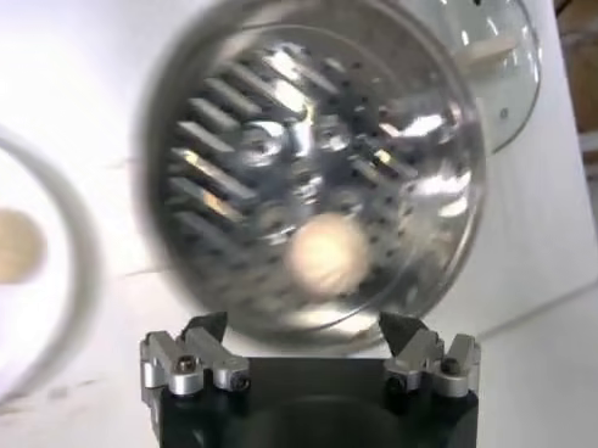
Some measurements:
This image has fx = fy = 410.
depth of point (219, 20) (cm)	30
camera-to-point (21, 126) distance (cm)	43
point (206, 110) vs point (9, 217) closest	point (206, 110)
